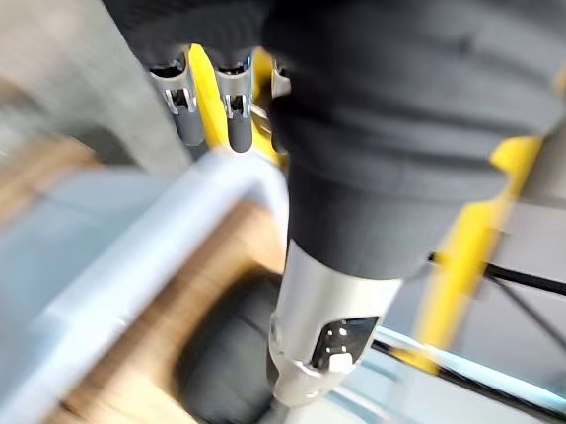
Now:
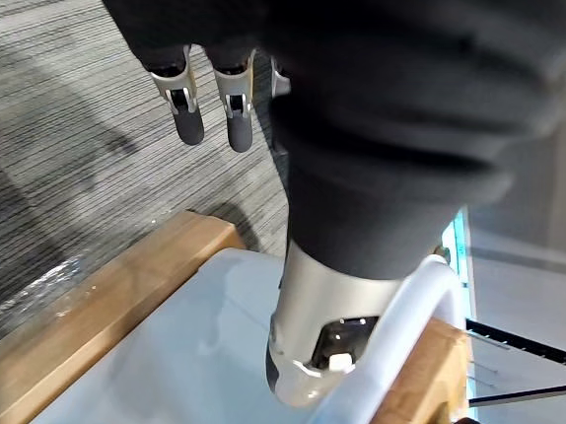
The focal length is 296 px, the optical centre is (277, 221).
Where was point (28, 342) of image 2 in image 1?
out of view
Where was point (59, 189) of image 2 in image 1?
out of view
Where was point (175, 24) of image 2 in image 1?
on the gripper
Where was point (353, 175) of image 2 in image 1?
on the gripper
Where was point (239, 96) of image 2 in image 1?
on the gripper
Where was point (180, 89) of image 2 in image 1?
on the gripper
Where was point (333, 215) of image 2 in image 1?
on the gripper
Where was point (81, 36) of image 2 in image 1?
out of view
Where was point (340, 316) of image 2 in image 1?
on the gripper
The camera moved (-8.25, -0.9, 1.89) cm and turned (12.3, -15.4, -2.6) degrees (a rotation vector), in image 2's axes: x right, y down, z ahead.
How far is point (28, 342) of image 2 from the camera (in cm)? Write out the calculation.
Match in image 1: out of view, so can't triangulate
Depth ≈ 42.8 cm
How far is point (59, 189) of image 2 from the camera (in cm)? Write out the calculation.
Match in image 1: out of view, so can't triangulate
Depth ≈ 45.5 cm
